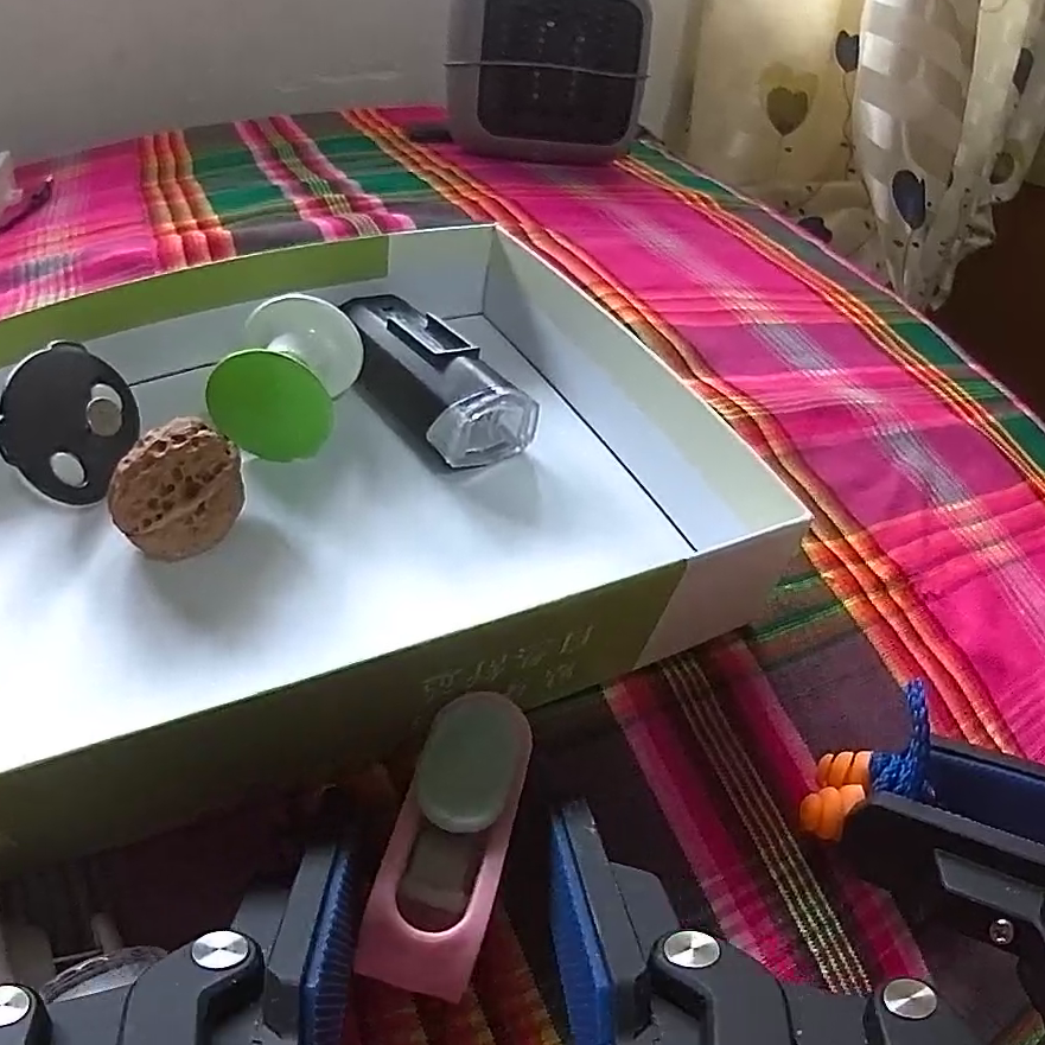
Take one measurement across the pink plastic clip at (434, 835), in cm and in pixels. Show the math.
True span ≈ 1.7 cm
Endpoints: (394, 823), (503, 858)
Apparent span = √((503 - 394)² + (858 - 823)²) = 114 px
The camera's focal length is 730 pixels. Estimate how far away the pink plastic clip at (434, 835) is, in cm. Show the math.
Depth = focal length · true span / apparent span = 730 · 1.7 / 114 = 10.9 cm
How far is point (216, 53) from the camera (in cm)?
41.3
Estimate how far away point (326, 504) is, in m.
0.173
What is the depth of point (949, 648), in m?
0.164
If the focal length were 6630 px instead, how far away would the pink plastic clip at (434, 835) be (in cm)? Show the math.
Depth = focal length · true span / apparent span = 6630 · 1.7 / 114 = 98.9 cm
